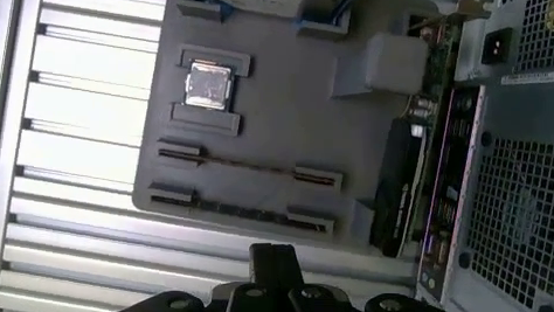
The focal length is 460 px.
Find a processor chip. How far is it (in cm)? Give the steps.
Location: (209, 81)
Edge pixels: (186, 81), (230, 88)
Apparent size = sqrt((230 - 186)^2 + (88 - 81)^2) = 45 px
Actual size: about 3.4 cm
Depth = focal length * actual size / apparent size = 460 * 3.4 / 45 = 34.8 cm
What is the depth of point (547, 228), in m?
0.233
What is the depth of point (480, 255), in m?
0.286
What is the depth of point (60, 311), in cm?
37.7
